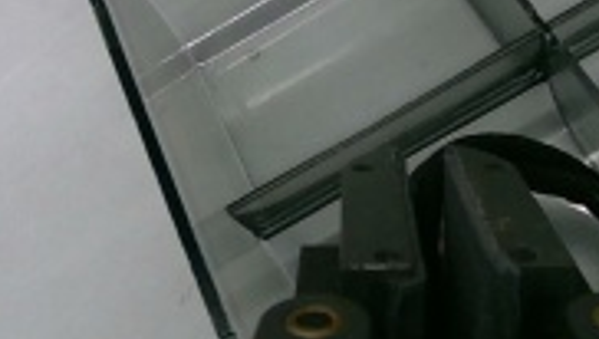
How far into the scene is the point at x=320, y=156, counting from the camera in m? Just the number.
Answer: 0.139
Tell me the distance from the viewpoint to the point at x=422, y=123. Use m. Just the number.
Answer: 0.131
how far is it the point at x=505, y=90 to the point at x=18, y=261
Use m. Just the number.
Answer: 0.110
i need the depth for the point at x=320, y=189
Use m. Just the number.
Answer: 0.134
